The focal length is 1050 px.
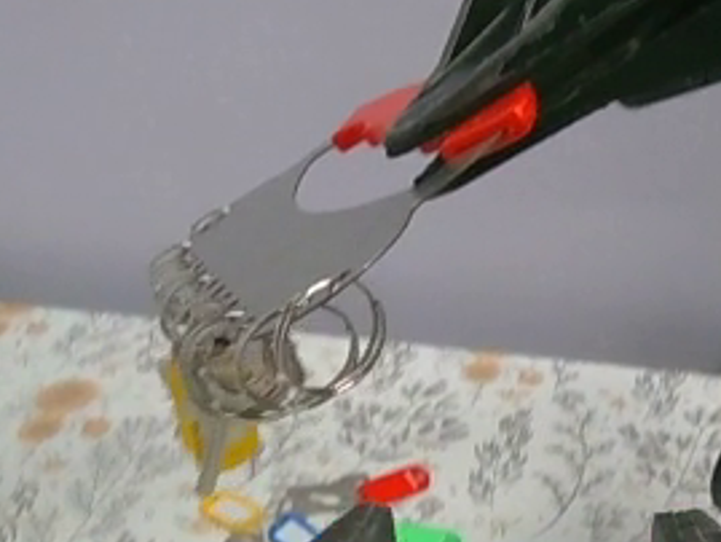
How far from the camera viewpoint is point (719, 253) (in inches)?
29.35

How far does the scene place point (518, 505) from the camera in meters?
0.625

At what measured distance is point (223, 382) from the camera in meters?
0.209

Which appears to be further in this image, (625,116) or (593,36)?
(625,116)

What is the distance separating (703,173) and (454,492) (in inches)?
11.42

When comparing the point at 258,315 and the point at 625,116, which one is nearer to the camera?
the point at 258,315

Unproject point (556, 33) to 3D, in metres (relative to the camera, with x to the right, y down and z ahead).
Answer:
(0.041, -0.049, 0.221)

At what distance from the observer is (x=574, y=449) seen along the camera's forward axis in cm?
67.0

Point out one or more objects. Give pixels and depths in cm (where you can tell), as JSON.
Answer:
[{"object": "grey strip", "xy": [301, 234], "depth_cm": 23.6}, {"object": "yellow-headed key", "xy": [210, 433]}]

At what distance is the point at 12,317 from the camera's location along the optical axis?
3.030 ft

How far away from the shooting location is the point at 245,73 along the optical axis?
825mm

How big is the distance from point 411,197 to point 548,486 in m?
0.450

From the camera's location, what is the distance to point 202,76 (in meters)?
0.840

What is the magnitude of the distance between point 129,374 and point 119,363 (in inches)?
0.76

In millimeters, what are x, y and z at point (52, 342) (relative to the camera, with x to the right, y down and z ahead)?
(-240, 59, 877)

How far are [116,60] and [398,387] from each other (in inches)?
13.16

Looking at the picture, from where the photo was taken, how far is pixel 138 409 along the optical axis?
774 millimetres
